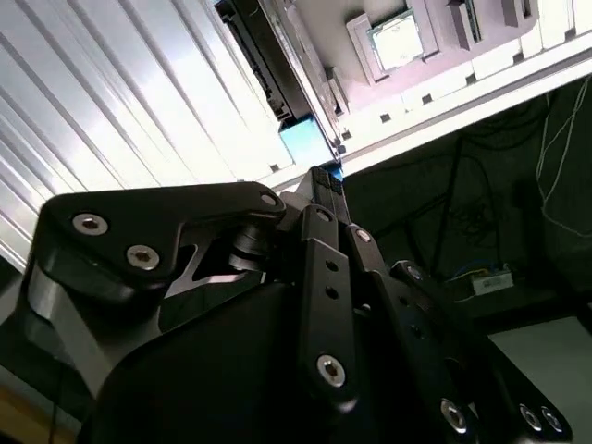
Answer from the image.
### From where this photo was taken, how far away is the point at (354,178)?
1295 millimetres

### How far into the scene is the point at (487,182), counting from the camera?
1286 millimetres

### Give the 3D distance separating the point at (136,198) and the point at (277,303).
41 millimetres

